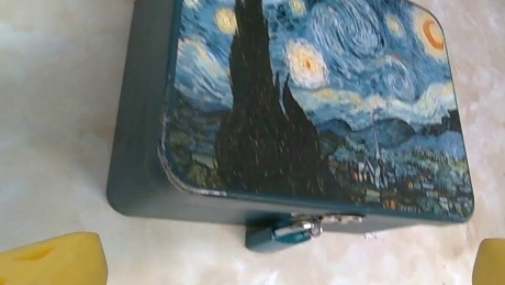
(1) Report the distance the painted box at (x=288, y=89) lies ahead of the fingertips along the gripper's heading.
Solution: Still 3.6 inches.
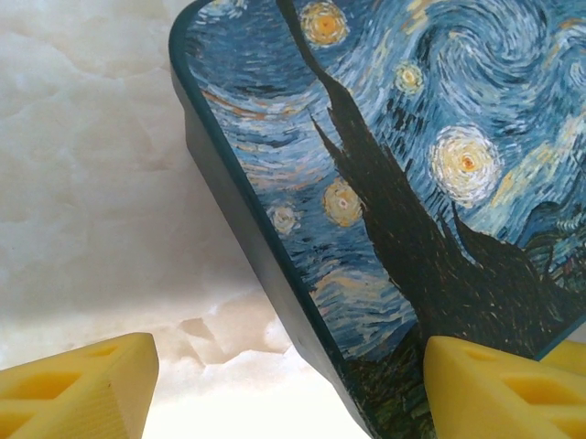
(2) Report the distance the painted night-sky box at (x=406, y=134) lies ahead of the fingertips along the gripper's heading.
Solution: Still 1.1 inches.
